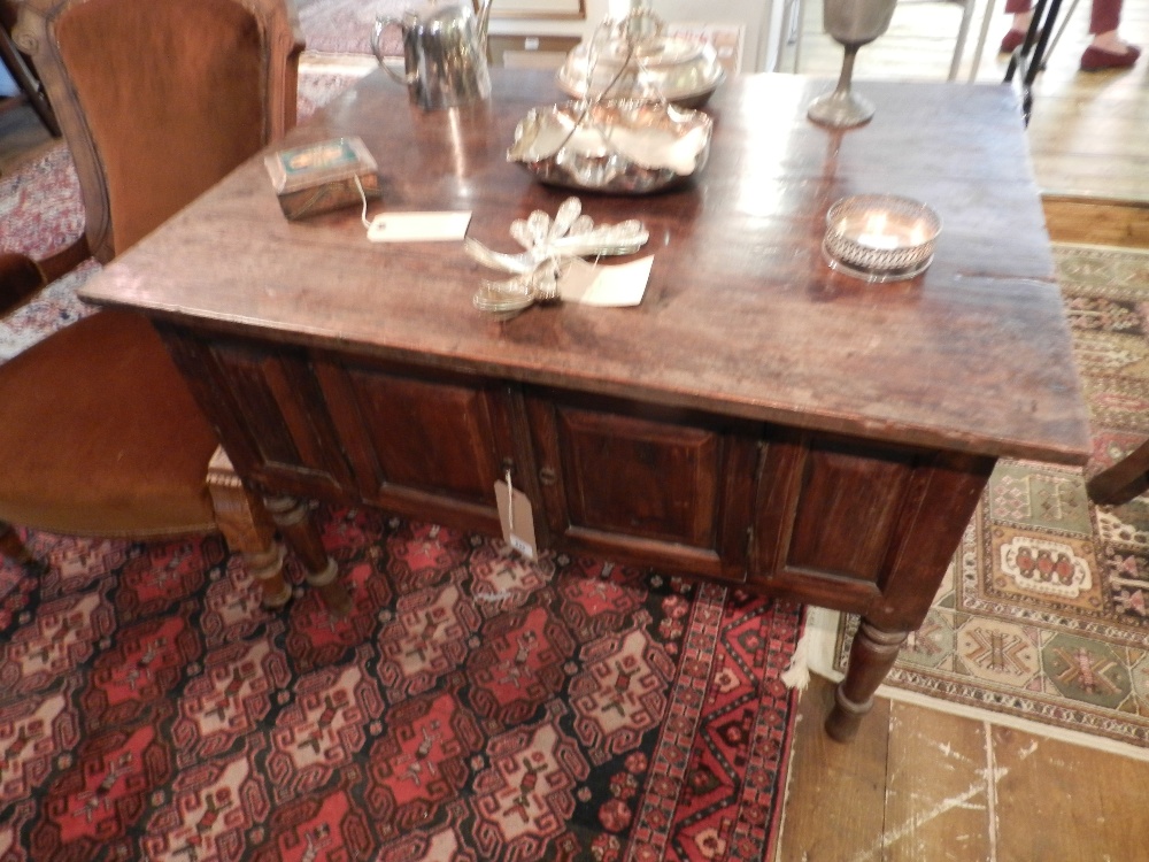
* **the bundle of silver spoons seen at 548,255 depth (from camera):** 96 centimeters
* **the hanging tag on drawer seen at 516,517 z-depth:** 109 centimeters
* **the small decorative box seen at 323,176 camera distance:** 108 centimeters
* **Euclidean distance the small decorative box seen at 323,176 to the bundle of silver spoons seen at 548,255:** 32 centimeters
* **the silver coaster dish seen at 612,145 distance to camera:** 108 centimeters
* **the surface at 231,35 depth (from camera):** 134 centimeters
